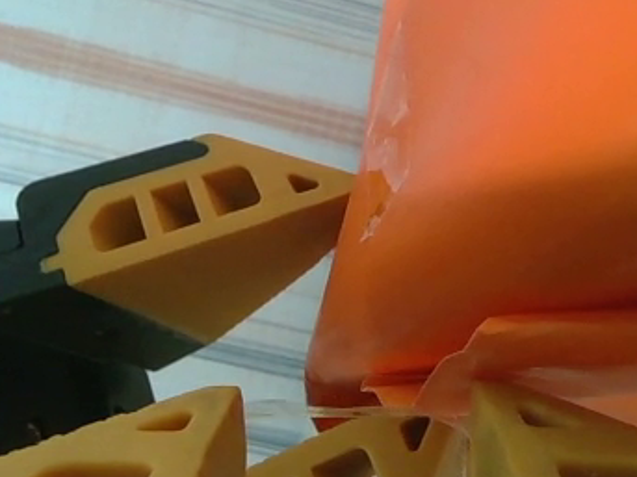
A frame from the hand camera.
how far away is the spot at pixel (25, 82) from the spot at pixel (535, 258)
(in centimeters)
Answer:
66.2 centimeters
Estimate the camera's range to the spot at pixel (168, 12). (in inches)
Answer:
26.0 inches
